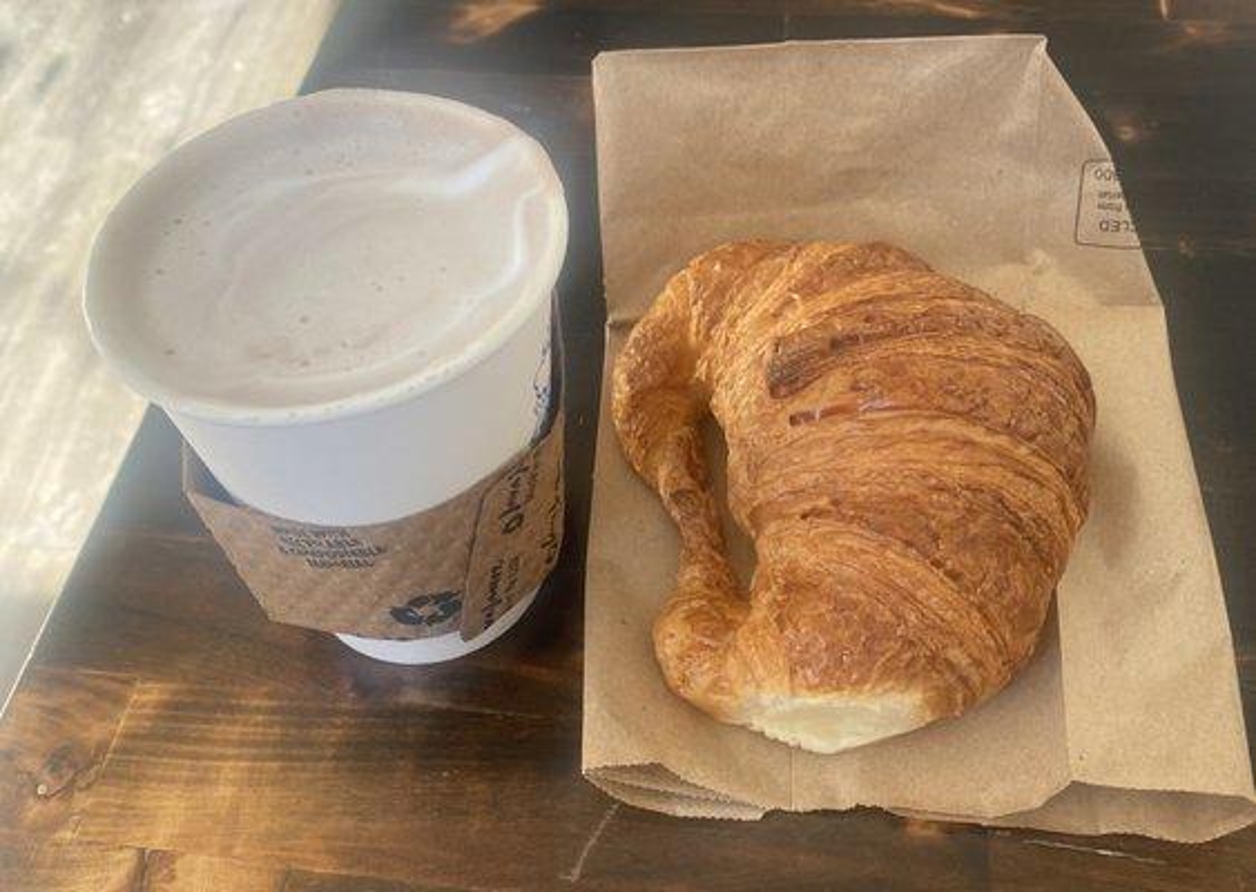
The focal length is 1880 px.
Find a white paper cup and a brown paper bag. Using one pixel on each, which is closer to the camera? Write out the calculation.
White paper cup: at (317, 250), depth ≈ 38.8 cm
Brown paper bag: at (1020, 244), depth ≈ 51.8 cm
Compare the depths: 38.8 < 51.8
Closer to the camera: white paper cup
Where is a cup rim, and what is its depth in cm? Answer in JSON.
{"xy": [344, 402], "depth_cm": 35.8}
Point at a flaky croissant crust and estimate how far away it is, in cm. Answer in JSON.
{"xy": [853, 482], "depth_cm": 42.7}
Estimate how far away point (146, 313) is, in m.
0.376
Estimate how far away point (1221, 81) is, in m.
0.574
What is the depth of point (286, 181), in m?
0.397
